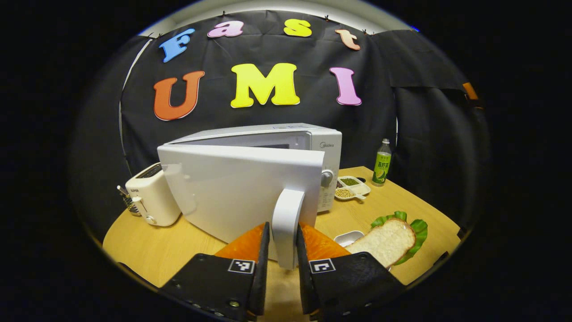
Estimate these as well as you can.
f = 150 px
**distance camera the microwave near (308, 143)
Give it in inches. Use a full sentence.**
Looking through the camera, the microwave near (308, 143) is about 11.1 inches away.

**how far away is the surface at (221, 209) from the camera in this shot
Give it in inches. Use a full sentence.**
From the viewpoint of this photo, the surface at (221, 209) is 6.9 inches away.

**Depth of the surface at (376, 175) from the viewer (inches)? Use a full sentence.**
The range from the camera to the surface at (376, 175) is 18.1 inches.

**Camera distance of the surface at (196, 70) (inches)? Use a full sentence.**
The surface at (196, 70) is at a depth of 18.1 inches.

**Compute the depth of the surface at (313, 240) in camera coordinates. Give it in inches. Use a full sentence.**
The surface at (313, 240) appears at a camera distance of 3.8 inches.

